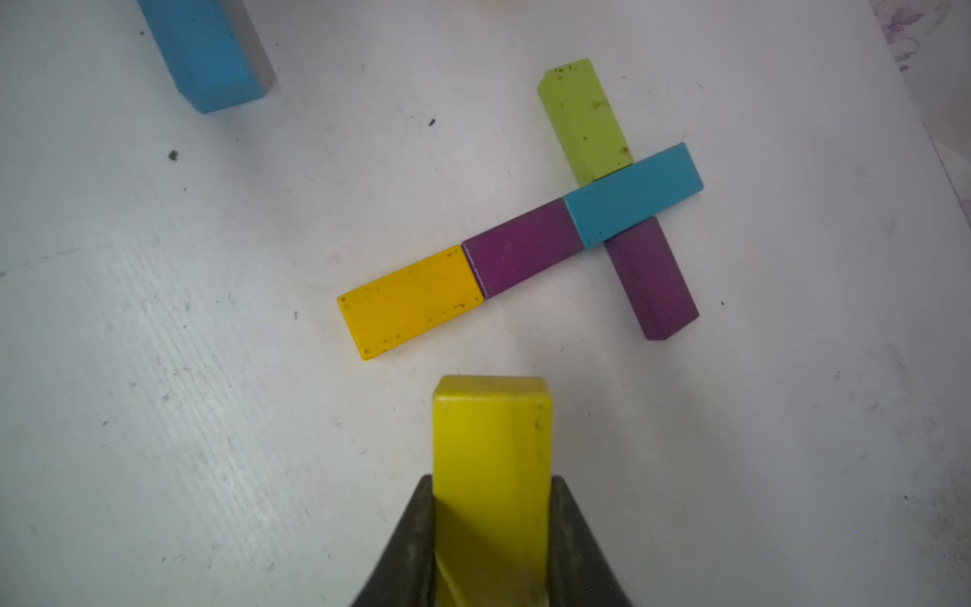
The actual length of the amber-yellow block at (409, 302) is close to 6.1 centimetres.
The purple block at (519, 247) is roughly 2.9 centimetres across.
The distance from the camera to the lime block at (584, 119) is 19.2 centimetres.
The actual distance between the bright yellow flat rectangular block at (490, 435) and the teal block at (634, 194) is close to 16.5 centimetres.
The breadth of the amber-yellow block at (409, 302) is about 2.9 centimetres.
